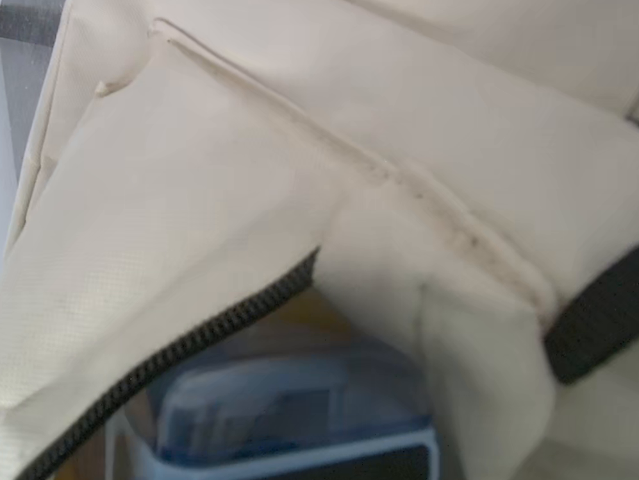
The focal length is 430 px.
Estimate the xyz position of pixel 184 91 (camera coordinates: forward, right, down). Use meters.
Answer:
(0.120, -0.039, -0.039)

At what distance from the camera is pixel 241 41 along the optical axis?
0.116 meters

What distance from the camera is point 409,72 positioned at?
0.090 meters

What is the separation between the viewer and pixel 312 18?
106mm

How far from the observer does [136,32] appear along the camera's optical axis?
171 millimetres

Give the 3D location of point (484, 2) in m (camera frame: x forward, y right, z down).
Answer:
(0.088, 0.030, -0.041)

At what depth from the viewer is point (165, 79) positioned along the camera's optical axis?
13.0cm

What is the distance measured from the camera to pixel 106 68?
17.6cm

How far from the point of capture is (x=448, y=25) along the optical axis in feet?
0.308

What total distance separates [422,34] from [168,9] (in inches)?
3.86

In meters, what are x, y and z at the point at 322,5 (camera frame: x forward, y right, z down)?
(0.107, 0.000, -0.052)

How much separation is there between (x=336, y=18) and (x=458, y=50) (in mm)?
29

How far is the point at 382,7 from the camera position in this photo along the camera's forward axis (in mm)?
105

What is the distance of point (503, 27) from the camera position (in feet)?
0.286
